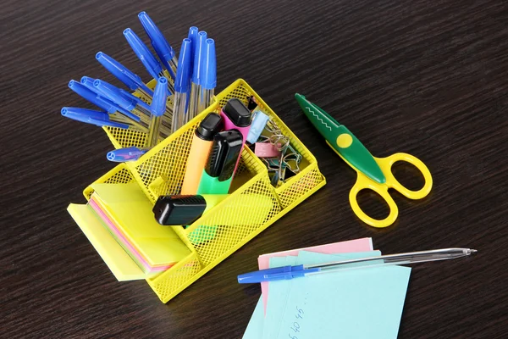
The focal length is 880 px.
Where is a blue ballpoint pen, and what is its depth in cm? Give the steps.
Position in the image: (353, 263)
Edge pixels: (238, 279), (475, 250)
Apparent span = sqrt((475 - 238)^2 + (279 - 250)^2) = 239 px
Real span ≈ 15.7 cm
Depth = focal length * real span / apparent span = 880 * 15.7 / 239 = 57.8 cm
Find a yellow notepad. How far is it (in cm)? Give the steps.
Position in the image: (140, 223)
Edge pixels: (102, 184), (177, 262)
Apparent span = sqrt((177 - 102)^2 + (262 - 184)^2) = 108 px
Real span ≈ 6.9 cm
Depth = focal length * real span / apparent span = 880 * 6.9 / 108 = 56.2 cm
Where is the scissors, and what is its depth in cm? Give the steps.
Position in the image: (366, 164)
Edge pixels: (295, 95), (420, 198)
Apparent span = sqrt((420 - 295)^2 + (198 - 95)^2) = 162 px
Real span ≈ 11.3 cm
Depth = focal length * real span / apparent span = 880 * 11.3 / 162 = 61.4 cm
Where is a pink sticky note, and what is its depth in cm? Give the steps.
Position in the image: (317, 249)
Edge pixels: (259, 269), (371, 238)
Apparent span = sqrt((371 - 259)^2 + (269 - 238)^2) = 116 px
Real span ≈ 7.8 cm
Depth = focal length * real span / apparent span = 880 * 7.8 / 116 = 59.2 cm
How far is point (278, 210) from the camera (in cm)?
60.7
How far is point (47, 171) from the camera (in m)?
0.639
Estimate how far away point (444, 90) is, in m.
0.648
